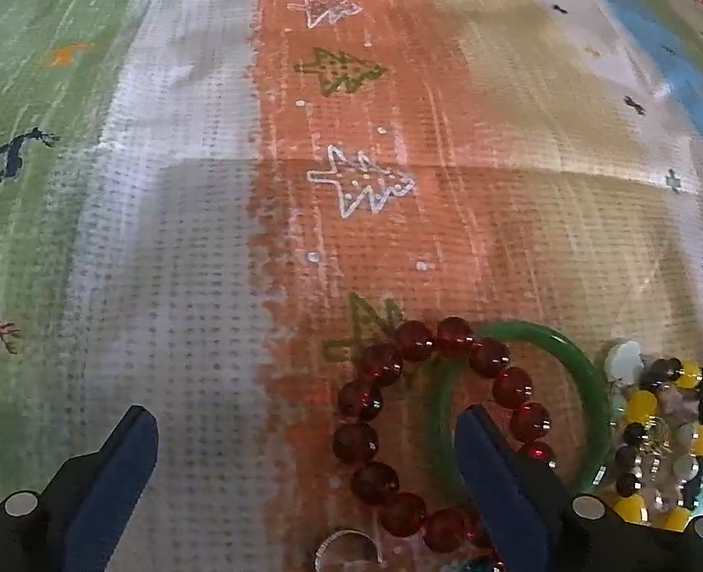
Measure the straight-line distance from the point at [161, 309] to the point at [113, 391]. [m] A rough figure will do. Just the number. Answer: 0.03
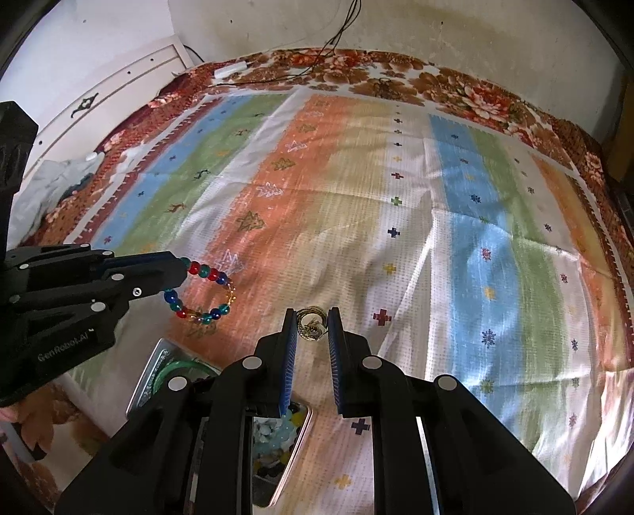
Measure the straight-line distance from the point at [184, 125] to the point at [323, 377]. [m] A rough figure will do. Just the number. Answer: 0.68
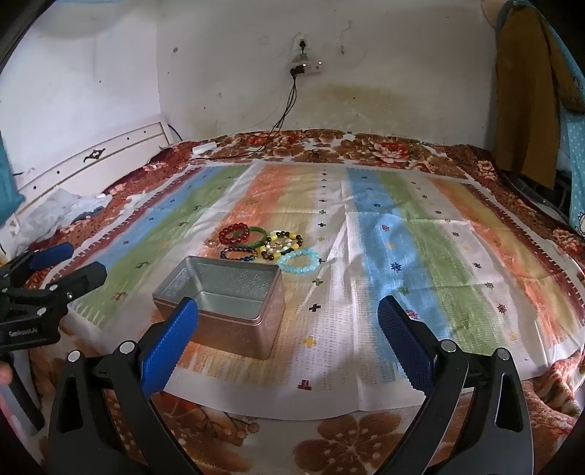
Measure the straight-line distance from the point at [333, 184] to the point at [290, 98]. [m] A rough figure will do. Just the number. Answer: 0.68
